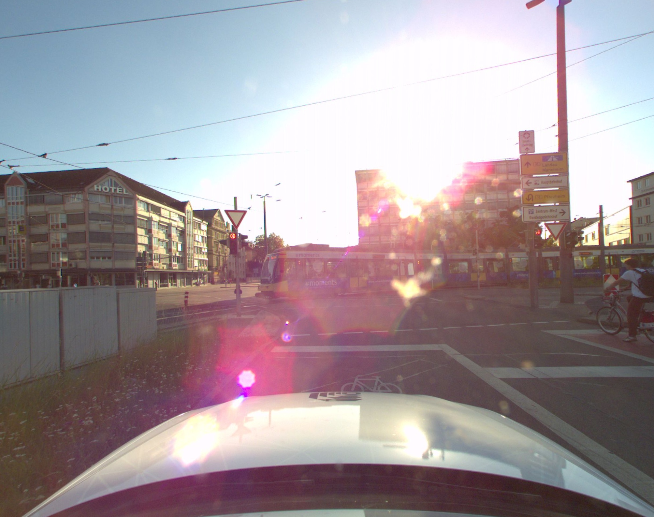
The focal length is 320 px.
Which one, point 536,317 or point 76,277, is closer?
point 536,317

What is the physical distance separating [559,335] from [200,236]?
8222 cm

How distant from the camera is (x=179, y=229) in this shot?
6966cm

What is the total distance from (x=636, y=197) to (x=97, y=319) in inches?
2899

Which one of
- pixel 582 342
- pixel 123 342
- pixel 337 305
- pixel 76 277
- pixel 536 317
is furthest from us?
pixel 76 277

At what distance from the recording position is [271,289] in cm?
1821

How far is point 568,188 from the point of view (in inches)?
559

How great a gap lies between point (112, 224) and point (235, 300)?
42.9 meters

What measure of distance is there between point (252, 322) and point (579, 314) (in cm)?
1083

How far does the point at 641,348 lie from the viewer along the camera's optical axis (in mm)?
5892

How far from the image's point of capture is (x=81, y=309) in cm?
445

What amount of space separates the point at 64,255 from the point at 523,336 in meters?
63.6

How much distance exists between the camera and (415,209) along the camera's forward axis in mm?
54462

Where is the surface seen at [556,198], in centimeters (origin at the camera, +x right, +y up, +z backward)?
(924, 239, -1269)

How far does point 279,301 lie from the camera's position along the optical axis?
732 inches

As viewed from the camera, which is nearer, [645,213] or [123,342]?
[123,342]

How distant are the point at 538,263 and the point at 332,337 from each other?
2824 cm

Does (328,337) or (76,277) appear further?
(76,277)

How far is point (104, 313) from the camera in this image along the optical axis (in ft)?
15.7

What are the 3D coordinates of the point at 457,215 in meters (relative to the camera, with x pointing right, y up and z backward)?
(22.24, 7.13, -53.62)

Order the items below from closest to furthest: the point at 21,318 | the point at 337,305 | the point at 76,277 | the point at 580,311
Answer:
1. the point at 21,318
2. the point at 580,311
3. the point at 337,305
4. the point at 76,277

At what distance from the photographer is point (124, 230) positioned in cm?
5341

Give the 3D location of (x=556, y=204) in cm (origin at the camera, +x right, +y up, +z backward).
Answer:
(927, 215, -1270)
